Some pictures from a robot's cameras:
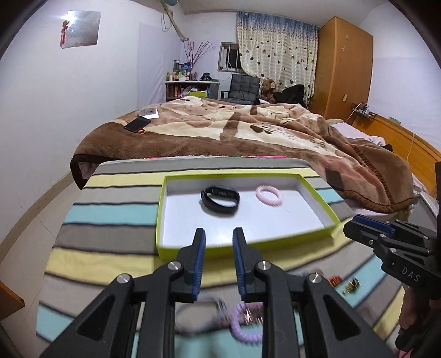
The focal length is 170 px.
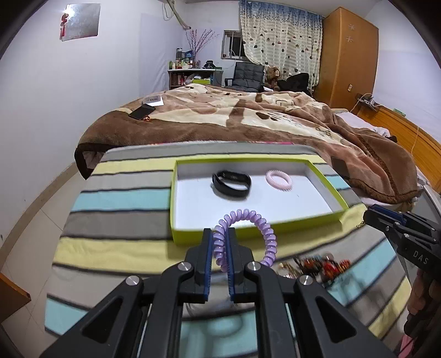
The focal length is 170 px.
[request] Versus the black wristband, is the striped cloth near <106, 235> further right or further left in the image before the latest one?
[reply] Left
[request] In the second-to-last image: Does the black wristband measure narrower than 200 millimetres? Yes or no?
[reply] Yes
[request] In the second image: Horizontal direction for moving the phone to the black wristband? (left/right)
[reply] Right
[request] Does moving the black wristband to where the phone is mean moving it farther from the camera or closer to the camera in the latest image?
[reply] Farther
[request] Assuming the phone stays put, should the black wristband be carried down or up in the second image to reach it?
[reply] Up
